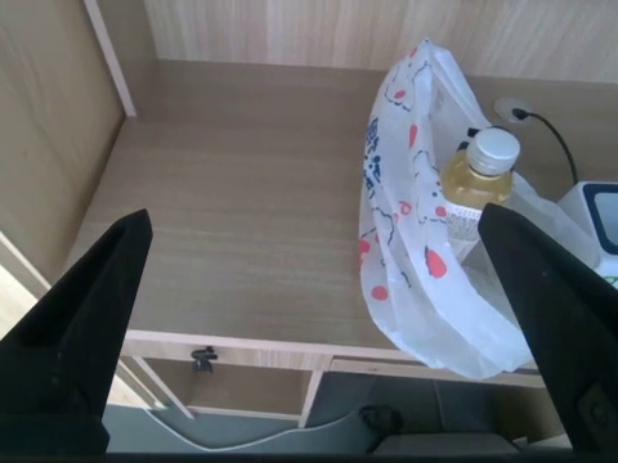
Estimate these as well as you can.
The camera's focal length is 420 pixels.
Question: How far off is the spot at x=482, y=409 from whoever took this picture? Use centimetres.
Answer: 105.2

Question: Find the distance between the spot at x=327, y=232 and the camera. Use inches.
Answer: 19.7

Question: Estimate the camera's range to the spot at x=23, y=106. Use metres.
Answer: 0.388

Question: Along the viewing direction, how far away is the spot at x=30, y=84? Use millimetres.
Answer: 393

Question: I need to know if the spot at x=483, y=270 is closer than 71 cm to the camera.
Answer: Yes

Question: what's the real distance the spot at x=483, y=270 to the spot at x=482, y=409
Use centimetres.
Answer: 72.1

